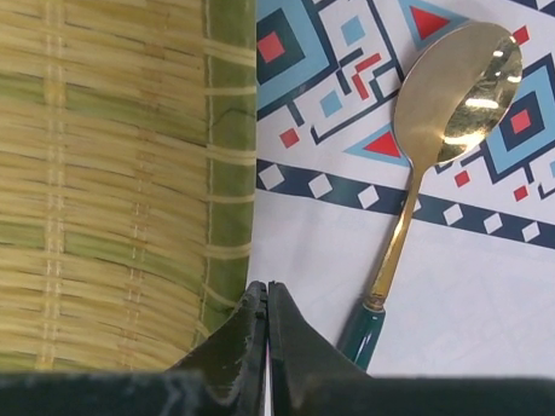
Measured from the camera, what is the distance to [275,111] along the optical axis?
0.152m

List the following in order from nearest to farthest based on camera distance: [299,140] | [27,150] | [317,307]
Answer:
[27,150]
[299,140]
[317,307]

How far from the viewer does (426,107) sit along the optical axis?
14.7cm

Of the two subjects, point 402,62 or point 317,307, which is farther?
point 317,307

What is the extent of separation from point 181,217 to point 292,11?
0.069 meters

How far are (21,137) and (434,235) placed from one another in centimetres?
14.4

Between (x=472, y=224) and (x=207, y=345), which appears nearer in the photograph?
(x=207, y=345)

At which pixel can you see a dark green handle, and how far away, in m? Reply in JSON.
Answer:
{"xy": [364, 334], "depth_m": 0.181}

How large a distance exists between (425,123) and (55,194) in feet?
0.376

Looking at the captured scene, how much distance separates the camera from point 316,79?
0.151m

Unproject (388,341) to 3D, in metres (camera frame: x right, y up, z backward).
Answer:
(0.046, -0.056, -0.193)

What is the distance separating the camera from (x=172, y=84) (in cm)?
12.7

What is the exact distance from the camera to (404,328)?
193 mm

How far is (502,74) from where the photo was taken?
0.141 metres

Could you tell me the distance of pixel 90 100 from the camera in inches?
5.10

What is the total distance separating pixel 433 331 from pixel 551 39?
4.64 inches

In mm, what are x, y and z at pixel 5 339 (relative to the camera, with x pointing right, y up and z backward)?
(-89, -43, -149)

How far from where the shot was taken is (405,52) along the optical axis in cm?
15.4
